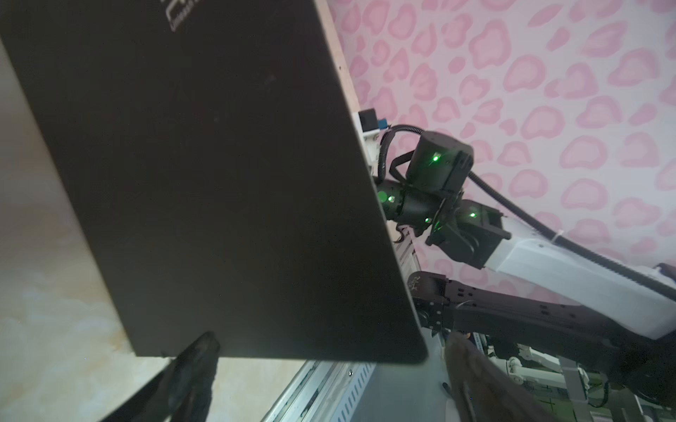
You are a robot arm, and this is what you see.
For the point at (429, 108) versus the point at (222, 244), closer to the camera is the point at (222, 244).
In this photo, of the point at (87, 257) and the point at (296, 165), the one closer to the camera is the point at (296, 165).
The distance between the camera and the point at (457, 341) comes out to 0.09 metres.
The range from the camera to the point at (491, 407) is 0.07 metres.
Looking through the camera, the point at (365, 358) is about 0.10 metres away.
